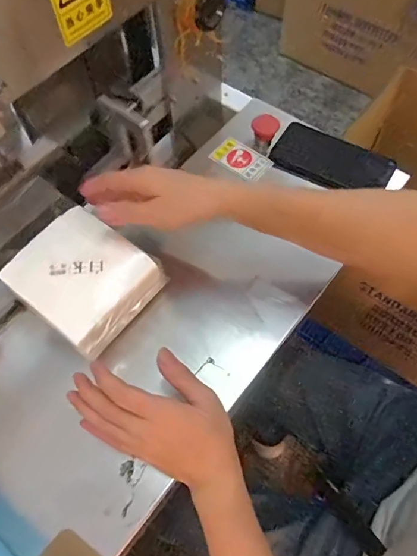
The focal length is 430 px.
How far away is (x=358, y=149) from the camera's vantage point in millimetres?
598

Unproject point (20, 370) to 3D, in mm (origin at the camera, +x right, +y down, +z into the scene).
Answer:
(-238, 118, 535)

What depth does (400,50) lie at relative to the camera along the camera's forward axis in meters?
1.594

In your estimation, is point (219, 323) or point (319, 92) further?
point (319, 92)

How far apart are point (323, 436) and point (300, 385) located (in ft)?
0.260

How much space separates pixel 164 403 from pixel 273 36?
2131 millimetres

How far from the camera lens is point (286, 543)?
1.735 ft

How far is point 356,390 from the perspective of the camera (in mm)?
628

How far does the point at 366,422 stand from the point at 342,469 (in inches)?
2.92

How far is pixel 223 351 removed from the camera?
0.473 meters

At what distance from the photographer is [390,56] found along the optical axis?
163.0 centimetres

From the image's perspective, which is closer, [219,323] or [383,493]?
[219,323]

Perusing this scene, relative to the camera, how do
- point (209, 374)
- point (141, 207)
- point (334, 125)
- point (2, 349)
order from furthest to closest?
point (334, 125) → point (2, 349) → point (209, 374) → point (141, 207)

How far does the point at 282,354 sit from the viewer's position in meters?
0.672

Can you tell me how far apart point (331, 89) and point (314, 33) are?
0.743ft

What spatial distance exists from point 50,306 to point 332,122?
5.267 feet

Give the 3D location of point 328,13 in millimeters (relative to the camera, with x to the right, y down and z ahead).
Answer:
(453, -1003, 1668)

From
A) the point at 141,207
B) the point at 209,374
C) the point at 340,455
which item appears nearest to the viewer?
the point at 141,207

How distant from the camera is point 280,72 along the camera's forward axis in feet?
5.799

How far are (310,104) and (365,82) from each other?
27.4cm

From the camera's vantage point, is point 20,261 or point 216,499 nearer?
point 216,499

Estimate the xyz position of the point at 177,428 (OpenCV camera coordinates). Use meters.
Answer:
(-0.028, 0.135, 0.378)

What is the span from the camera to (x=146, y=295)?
457mm
